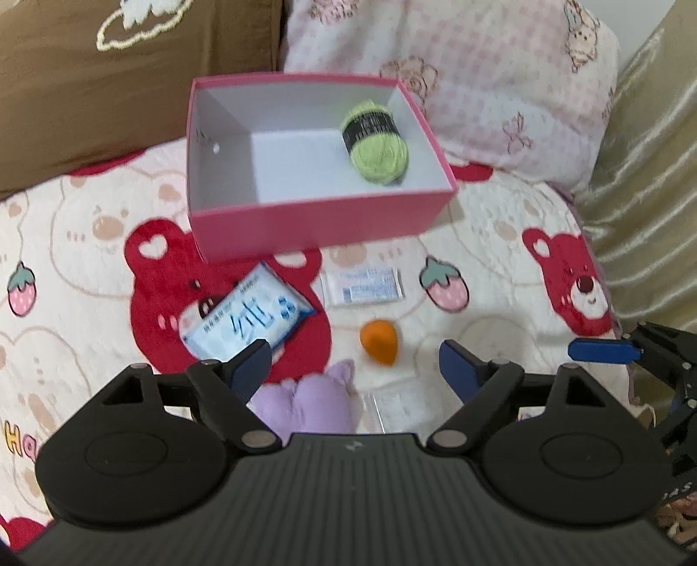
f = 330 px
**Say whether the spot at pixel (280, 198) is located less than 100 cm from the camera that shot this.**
Yes.

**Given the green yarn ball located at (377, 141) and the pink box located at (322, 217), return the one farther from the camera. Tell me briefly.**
The green yarn ball sits farther back.

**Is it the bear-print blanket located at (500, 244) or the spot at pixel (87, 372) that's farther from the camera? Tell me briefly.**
Looks like the bear-print blanket located at (500, 244).

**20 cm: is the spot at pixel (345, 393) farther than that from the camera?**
Yes.

